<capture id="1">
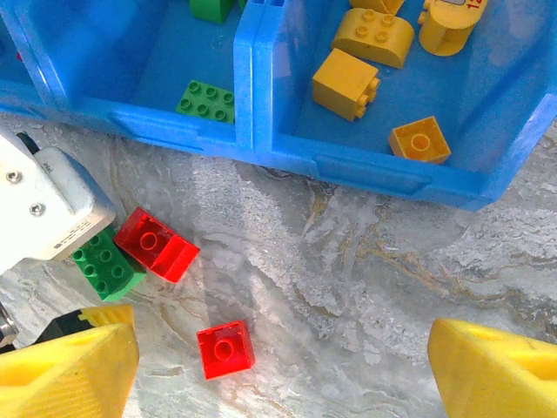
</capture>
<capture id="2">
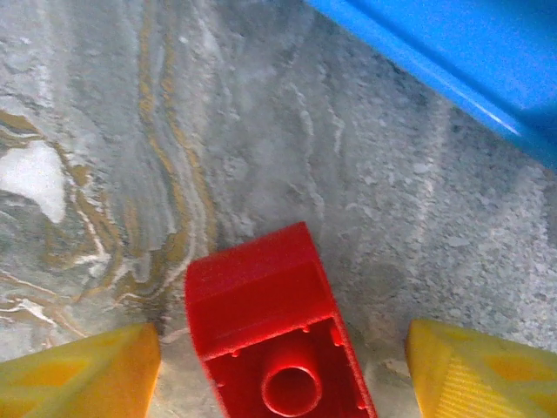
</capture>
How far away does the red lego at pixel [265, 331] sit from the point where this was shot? 7.2 centimeters
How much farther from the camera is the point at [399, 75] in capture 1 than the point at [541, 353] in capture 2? 21.2 centimeters
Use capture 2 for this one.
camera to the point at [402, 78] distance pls 8.6 centimeters
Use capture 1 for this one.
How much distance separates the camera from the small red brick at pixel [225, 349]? 23.0 centimeters
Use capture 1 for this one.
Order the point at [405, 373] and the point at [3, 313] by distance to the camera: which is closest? the point at [3, 313]
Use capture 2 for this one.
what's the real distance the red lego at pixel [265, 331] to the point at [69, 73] 8.0 centimeters
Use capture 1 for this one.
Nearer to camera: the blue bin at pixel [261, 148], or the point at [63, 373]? the point at [63, 373]
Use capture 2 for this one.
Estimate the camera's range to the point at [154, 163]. 8.9 centimeters
